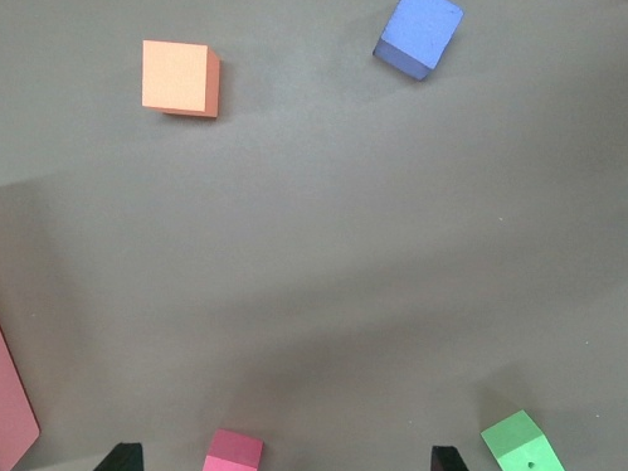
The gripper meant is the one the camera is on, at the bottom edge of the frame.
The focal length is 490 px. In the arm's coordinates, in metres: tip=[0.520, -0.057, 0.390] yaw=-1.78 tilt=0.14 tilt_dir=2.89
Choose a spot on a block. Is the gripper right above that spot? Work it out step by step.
Block: at (414, 39)
Spot straight below the gripper: (312, 248)
Offset right in the picture: about 0.102 m
Offset up in the picture: about 0.207 m
Picture right, in the arm's axes = (cos(yaw), sin(yaw)) = (cos(-1.78), sin(-1.78)) = (-0.208, -0.978)
Picture up, in the arm's axes = (-sin(yaw), cos(yaw)) = (0.978, -0.208)
Move = offset right * picture right + offset up * picture up = 0.102 * (-0.208, -0.978) + 0.207 * (0.978, -0.208) = (0.181, -0.143) m
Target = tip + move = (0.520, -0.057) + (0.181, -0.143) = (0.701, -0.200) m
Length of the move = sqrt(0.181^2 + (-0.143)^2) = 0.231 m
Lined up (within 0.02 m)? 0.231 >= 0.02, so no
